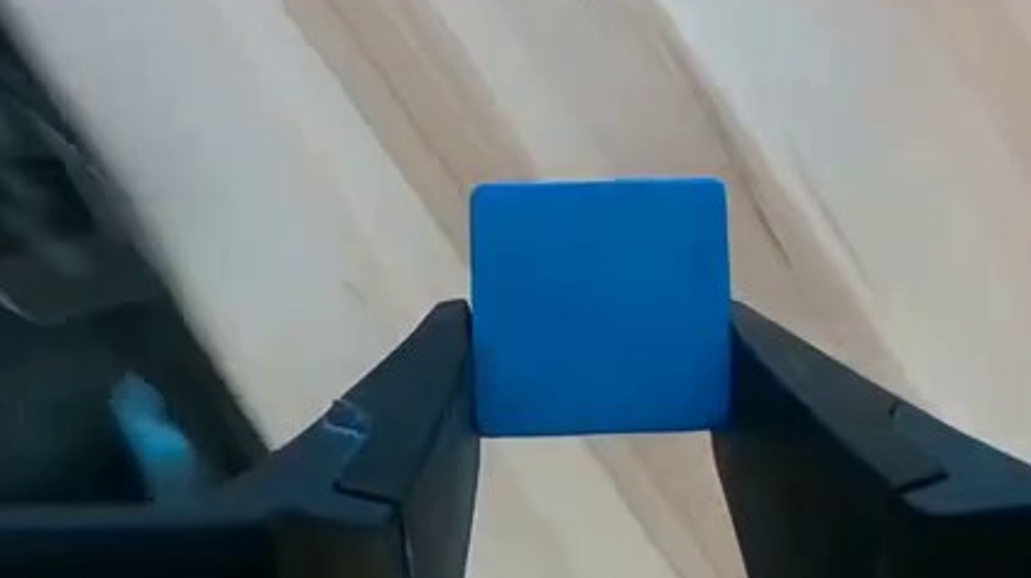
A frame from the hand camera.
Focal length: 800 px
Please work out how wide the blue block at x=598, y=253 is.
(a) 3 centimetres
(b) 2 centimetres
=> a
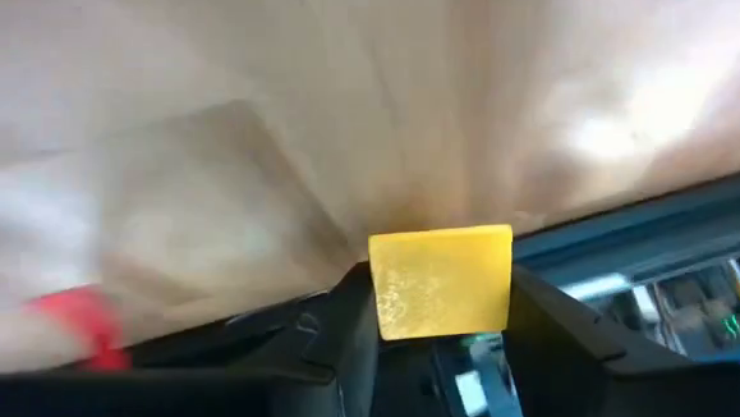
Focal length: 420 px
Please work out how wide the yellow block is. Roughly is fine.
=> 3 centimetres
